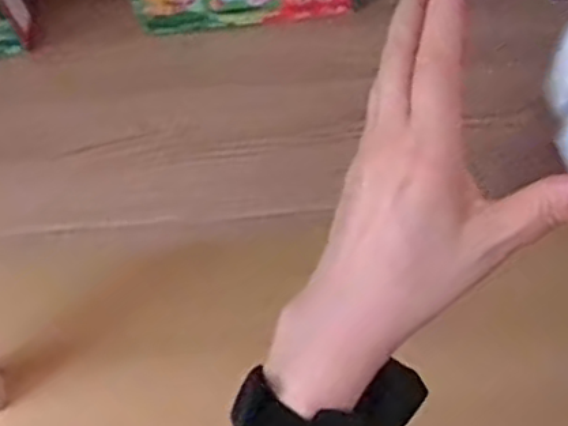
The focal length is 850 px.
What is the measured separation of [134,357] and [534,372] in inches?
14.16

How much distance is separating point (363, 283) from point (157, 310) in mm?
485

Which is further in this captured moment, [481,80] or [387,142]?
[481,80]

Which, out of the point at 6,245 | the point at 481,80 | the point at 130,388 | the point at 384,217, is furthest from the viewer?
the point at 130,388

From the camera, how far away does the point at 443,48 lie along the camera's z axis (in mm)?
340

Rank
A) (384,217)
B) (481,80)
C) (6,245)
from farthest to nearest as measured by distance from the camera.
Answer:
(481,80) > (6,245) > (384,217)

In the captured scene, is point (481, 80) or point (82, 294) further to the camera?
point (82, 294)

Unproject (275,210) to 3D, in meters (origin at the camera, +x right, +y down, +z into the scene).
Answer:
(-0.004, -0.002, 0.498)

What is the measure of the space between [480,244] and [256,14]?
0.903ft

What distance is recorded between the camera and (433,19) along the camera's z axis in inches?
13.59

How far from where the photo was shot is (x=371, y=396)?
39.5 centimetres

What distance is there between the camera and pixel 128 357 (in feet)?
2.606

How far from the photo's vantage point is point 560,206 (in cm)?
33.1

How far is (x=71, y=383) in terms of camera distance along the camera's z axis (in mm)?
792

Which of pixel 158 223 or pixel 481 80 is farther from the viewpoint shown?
pixel 481 80

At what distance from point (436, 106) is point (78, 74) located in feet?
0.943

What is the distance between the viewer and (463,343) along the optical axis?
0.770 meters

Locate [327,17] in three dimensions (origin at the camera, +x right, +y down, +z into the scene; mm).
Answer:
(28, -128, 548)

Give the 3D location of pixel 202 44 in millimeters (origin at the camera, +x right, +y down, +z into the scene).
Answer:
(-53, -111, 560)

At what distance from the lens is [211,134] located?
531 mm

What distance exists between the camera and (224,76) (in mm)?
548

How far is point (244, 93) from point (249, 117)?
0.063 feet

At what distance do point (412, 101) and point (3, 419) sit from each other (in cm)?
58.6
